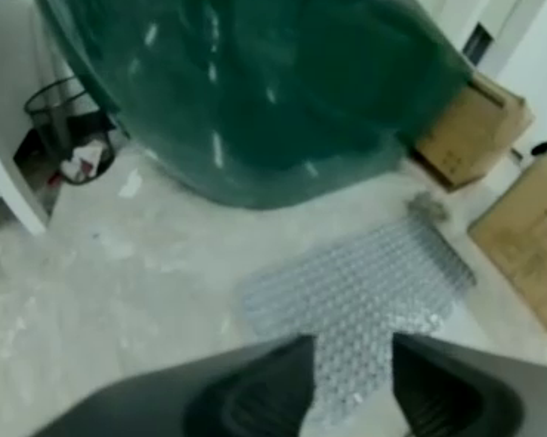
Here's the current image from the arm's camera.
### the big dark green bathtub @ (232, 42) or the spot at (306, 58) nearer to camera
the big dark green bathtub @ (232, 42)

### Quick one: the spot at (371, 220) nearer the lens than the spot at (386, 133)? Reply YES or NO.
NO

### Compare the spot at (362, 428) with the spot at (476, 64): which one is closer to the camera?
the spot at (362, 428)

### What's the z-distance of the spot at (383, 287) from the camera?
48.4 centimetres

